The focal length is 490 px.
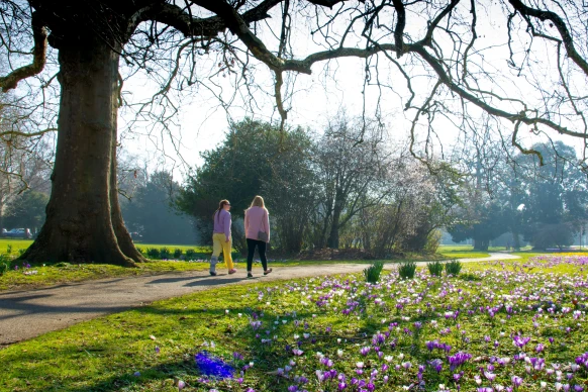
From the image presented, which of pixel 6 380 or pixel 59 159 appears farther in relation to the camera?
pixel 59 159

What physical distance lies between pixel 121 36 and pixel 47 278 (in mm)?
4322

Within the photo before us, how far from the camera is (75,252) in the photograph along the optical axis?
10.3 meters

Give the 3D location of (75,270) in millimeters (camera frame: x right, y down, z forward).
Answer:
(-4072, 1376, 9361)

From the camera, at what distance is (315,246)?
24.2 m

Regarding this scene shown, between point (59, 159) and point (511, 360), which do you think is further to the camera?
point (59, 159)

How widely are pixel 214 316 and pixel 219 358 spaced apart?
1.61m

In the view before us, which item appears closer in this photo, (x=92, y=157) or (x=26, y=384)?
(x=26, y=384)

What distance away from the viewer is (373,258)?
22844 mm

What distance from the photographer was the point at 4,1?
24.8 feet

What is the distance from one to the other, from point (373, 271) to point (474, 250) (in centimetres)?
5005

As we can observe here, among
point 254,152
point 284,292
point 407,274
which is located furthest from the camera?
point 254,152

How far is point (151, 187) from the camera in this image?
55279 mm

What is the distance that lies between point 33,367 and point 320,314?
321 cm

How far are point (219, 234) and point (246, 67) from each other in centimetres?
426

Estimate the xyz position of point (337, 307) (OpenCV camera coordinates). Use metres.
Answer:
(0.58, 1.45, 6.40)

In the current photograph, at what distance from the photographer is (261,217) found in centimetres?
1100

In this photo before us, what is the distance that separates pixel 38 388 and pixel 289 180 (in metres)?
20.8

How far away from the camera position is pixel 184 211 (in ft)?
95.2

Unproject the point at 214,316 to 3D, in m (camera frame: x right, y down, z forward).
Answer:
(-0.89, 1.36, 5.64)

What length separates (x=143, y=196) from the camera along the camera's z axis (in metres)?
56.0

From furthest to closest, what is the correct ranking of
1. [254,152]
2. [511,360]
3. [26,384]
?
[254,152] > [511,360] > [26,384]

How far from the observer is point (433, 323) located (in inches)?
200
